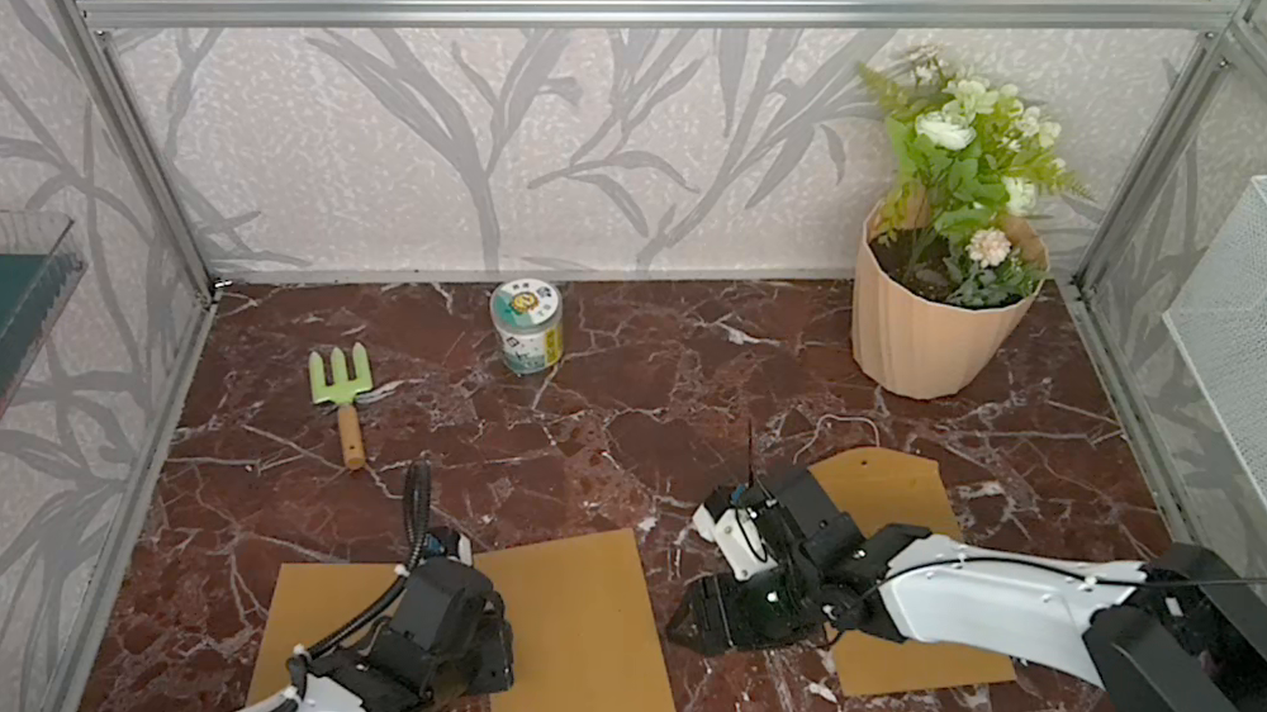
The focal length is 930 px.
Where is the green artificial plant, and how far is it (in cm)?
(976, 166), 92.8 cm
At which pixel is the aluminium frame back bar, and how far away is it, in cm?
(1215, 6), 95.3 cm
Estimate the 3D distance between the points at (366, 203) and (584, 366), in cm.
34.8
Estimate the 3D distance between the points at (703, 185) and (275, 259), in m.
0.578
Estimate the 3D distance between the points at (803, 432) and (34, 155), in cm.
85.8
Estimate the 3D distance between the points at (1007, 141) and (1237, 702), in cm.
59.7
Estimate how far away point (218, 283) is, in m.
1.243
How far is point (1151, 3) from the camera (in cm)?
96.1
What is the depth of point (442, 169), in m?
1.139
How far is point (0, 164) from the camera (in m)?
0.878
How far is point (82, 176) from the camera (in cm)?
101.3
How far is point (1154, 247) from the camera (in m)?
1.145
